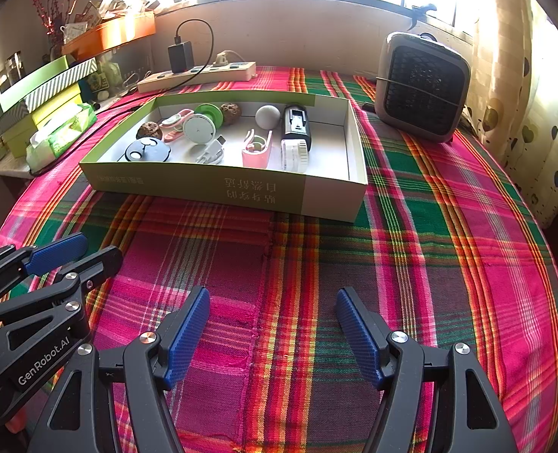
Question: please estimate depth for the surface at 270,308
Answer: Approx. 4.6 inches

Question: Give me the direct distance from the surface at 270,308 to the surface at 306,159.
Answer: Approx. 4.2 inches

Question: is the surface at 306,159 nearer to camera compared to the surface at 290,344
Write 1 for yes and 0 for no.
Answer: 0

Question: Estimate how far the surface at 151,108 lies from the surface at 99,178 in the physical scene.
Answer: Approx. 5.0 inches

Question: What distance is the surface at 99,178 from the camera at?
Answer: Approx. 6.3 inches

